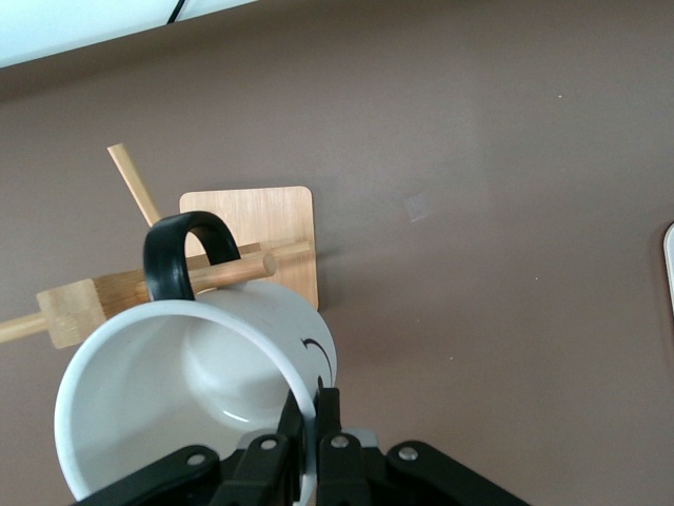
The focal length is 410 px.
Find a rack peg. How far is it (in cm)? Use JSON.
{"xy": [226, 271], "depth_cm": 17.0}
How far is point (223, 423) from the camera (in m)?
0.202
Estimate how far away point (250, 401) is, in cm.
20.7
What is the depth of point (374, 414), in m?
0.515
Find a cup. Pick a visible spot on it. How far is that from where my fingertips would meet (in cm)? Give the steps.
Where the fingertips would meet: at (314, 412), depth ≈ 16.4 cm
Cup: at (200, 389), depth ≈ 20.2 cm
Forward = object depth - fingertip depth = 20.2 - 16.4 = 3.8 cm
Right of the fingertips ≈ -5.9 cm
Down from the fingertips ≈ 0.3 cm
Total distance = √(forward² + right² + down²) = √(3.8² + (-5.9)² + 0.3²) = 7.0 cm
